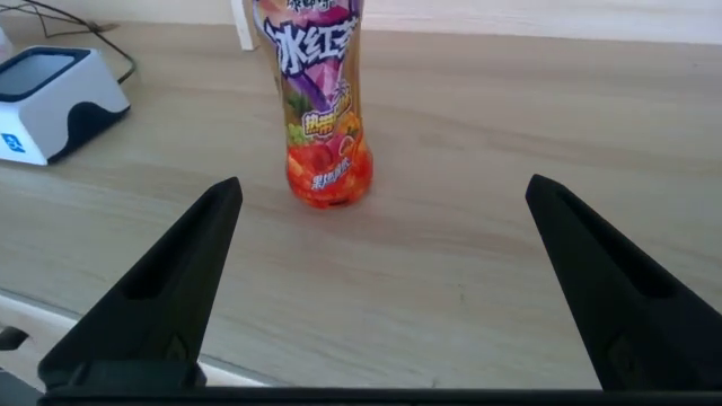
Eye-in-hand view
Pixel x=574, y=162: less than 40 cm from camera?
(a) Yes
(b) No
a
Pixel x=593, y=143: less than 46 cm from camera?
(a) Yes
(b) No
a
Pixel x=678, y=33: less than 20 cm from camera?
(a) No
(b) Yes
a
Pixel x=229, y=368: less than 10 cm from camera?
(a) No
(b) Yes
a
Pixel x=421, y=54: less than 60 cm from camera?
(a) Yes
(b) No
a
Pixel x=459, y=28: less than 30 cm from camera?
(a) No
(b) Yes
a
